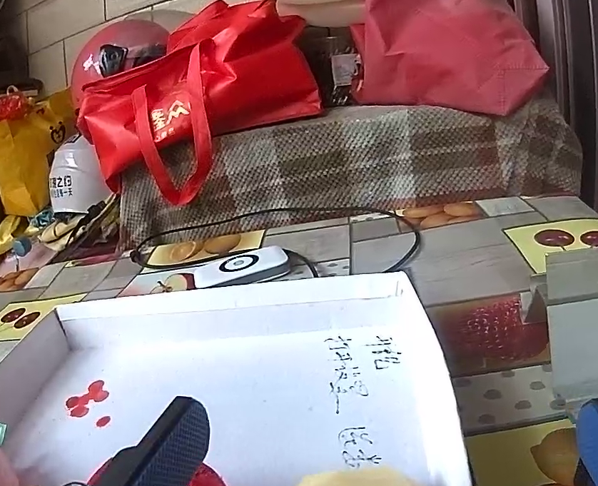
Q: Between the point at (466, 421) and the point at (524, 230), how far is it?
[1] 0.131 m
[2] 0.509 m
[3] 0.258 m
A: 3
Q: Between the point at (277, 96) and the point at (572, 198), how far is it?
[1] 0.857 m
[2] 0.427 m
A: 2
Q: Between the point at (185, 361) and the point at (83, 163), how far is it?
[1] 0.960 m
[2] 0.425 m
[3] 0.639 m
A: 3
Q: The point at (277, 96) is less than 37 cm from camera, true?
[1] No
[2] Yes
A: 1
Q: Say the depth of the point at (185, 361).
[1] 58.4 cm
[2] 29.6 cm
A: 2
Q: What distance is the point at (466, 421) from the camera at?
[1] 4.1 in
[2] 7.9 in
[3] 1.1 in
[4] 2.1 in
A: 2
